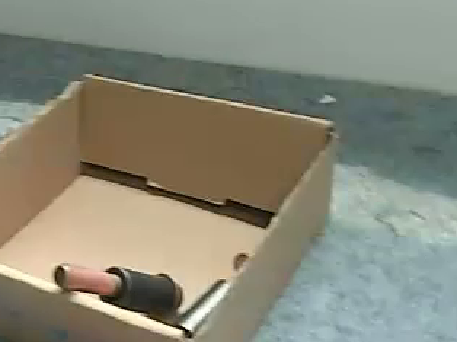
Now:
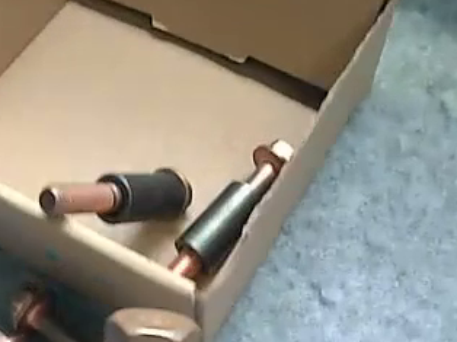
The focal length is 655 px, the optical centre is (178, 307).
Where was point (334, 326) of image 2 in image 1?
out of view
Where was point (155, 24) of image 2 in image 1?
[149, 183]
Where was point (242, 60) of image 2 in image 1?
[221, 203]
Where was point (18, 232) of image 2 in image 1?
[35, 319]
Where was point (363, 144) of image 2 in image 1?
[326, 257]
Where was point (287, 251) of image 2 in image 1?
[268, 337]
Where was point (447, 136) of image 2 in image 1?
[397, 248]
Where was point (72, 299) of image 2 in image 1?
out of view
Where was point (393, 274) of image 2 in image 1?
out of view
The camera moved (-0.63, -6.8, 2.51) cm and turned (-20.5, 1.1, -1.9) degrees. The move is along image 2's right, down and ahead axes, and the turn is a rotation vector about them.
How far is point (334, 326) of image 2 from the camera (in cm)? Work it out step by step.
Match in image 1: out of view, so can't triangulate
Estimated depth ≈ 24.2 cm
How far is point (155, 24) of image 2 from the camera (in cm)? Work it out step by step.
Match in image 1: (149, 183)
Lens distortion: small
With the camera's turn undone = (149, 183) rotated by (20.5, -1.1, 1.9) degrees = (140, -92)
Parallax in y = -92 − 24 = -116 px
Pixels from centre = -92 − 307 = -399 px
Depth = (focal length × move down − pixels from centre × move ahead) / parallax = (655 × (-6.8) − (-399) × 2.51) / (-116) = (-4454 − (-1001.49)) / (-116) = -3452.51 / (-116) = 29.8 cm
